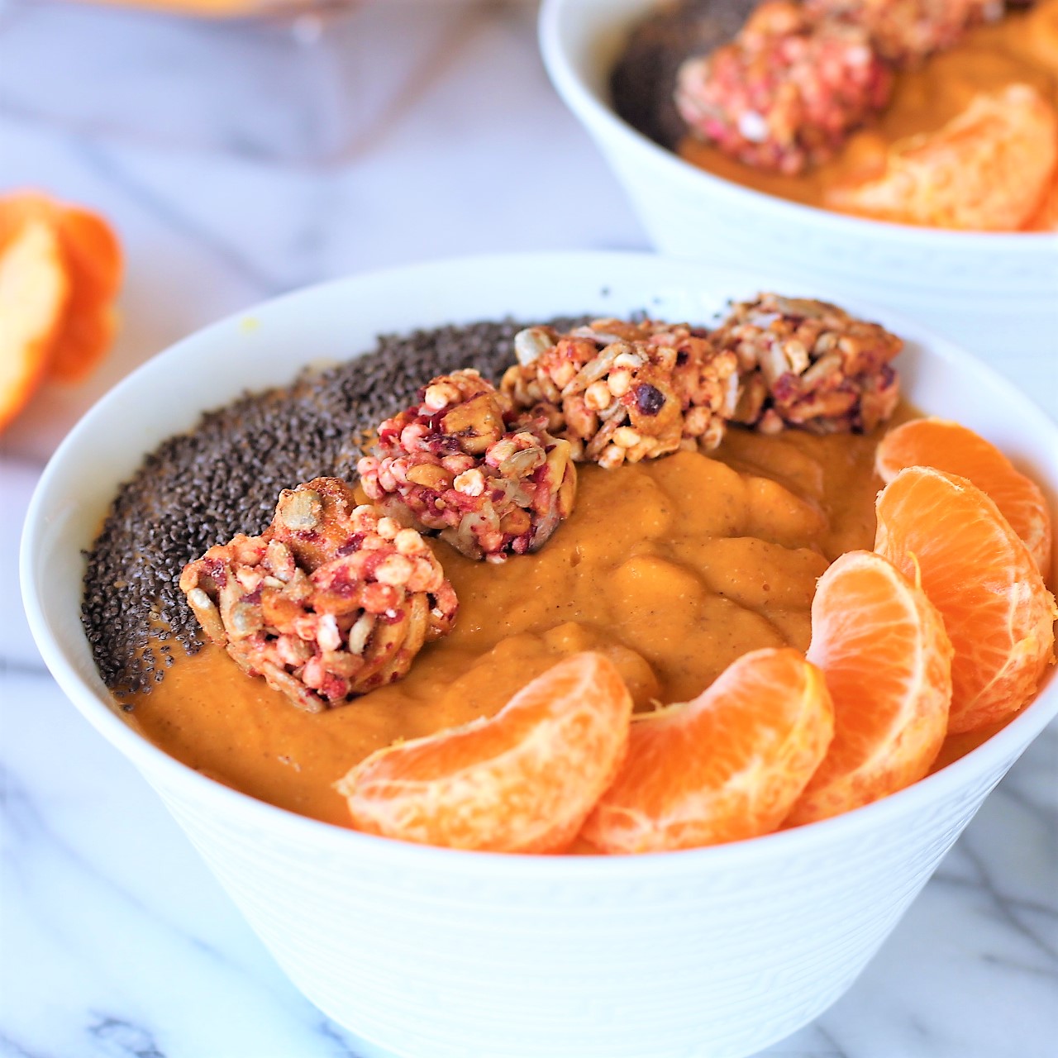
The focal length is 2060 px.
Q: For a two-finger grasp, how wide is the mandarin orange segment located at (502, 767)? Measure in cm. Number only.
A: 1.8
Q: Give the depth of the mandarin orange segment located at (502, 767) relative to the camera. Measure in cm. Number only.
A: 25.6
